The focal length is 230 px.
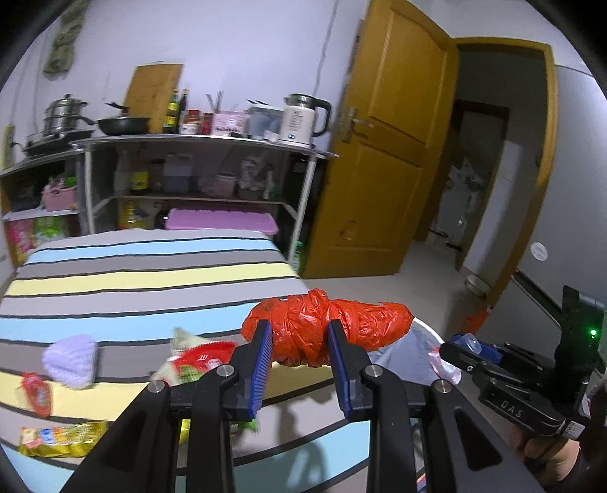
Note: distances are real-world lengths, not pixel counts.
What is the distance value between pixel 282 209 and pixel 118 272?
1.14m

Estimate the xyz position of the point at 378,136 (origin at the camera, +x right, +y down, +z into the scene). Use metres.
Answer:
(0.406, -0.677, 1.047)

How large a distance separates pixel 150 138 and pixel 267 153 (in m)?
0.60

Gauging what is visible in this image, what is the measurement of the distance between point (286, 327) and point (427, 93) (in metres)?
1.59

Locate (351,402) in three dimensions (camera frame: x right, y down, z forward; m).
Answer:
(0.016, 0.045, 0.066)

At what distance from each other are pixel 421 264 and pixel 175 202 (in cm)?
211.1

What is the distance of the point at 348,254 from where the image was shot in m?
1.40

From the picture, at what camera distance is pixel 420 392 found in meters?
0.07

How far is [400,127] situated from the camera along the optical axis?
3.471ft

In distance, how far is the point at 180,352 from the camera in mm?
199

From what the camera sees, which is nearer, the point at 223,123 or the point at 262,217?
the point at 223,123

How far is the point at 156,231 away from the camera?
1.403ft

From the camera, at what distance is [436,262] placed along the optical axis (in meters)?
2.26

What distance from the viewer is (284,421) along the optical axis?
189 mm

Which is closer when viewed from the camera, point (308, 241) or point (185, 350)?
point (185, 350)

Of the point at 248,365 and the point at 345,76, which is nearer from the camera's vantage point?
the point at 248,365

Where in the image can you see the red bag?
[326,328]

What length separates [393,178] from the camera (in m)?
1.23
